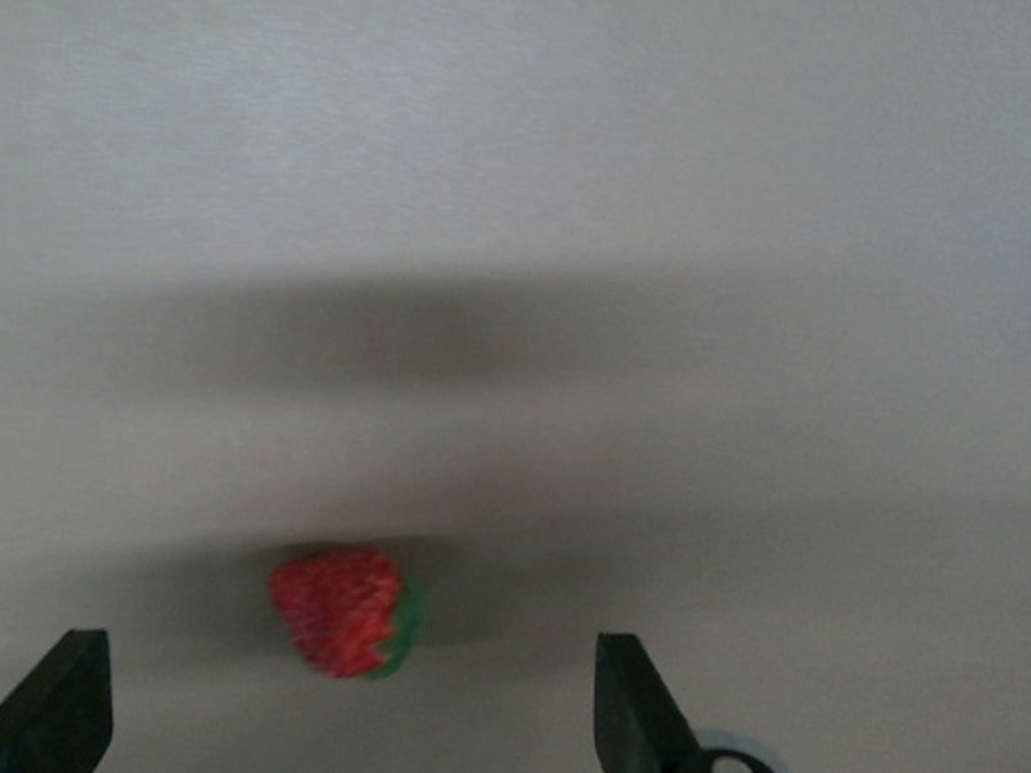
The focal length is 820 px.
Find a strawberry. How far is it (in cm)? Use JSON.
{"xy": [350, 610], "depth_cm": 19.7}
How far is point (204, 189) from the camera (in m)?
0.204
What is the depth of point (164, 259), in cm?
20.7
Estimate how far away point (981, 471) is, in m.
0.223
